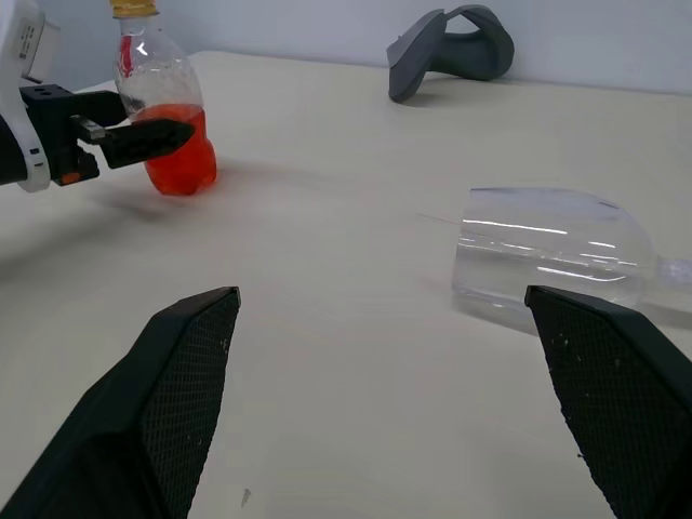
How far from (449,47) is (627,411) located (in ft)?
1.86

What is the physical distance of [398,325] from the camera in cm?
23.6

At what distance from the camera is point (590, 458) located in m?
0.08

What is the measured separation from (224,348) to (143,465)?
0.04 meters

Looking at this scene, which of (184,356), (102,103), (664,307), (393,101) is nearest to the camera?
(184,356)

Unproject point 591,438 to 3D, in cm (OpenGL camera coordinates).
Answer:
(4.6, -3.3, -7.6)

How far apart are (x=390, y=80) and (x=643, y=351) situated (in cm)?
51.1

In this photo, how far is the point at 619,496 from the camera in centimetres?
6.9

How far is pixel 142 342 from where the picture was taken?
0.225 feet

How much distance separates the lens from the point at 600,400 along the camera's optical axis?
0.07 metres

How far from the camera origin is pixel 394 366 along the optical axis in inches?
8.44

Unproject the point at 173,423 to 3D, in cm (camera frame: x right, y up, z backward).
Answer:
(-2.6, -2.5, -6.4)

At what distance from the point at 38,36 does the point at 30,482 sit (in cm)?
30.8

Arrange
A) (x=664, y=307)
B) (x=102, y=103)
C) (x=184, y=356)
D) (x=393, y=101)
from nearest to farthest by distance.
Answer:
1. (x=184, y=356)
2. (x=664, y=307)
3. (x=102, y=103)
4. (x=393, y=101)

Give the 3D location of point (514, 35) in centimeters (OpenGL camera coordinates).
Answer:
(23.0, 29.7, -56.1)

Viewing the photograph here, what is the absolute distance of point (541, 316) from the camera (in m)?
0.10

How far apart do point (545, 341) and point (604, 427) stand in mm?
24

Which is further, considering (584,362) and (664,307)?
(664,307)

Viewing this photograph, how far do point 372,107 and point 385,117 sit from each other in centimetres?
3.9

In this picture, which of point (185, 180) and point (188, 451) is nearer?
point (188, 451)

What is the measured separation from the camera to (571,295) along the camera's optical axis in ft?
0.29

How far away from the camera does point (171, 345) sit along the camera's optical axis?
0.07m

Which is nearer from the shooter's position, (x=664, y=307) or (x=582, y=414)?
(x=582, y=414)
